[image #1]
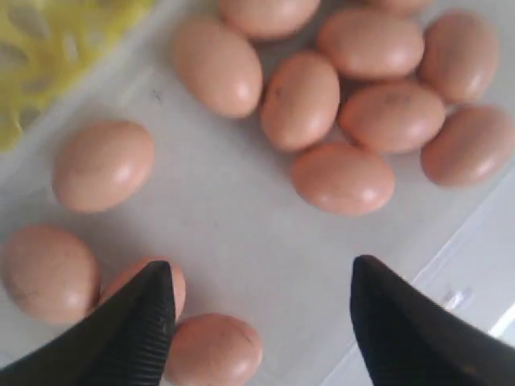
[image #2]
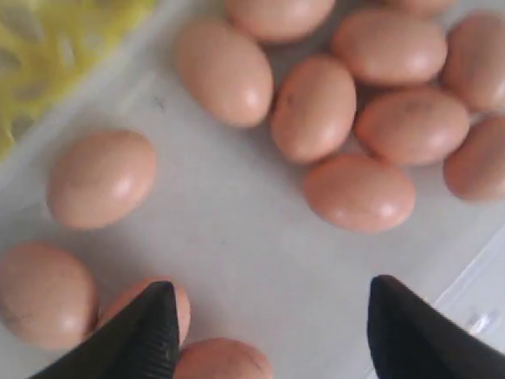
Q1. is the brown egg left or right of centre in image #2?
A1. left

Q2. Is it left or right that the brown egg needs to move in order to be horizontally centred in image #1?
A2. right

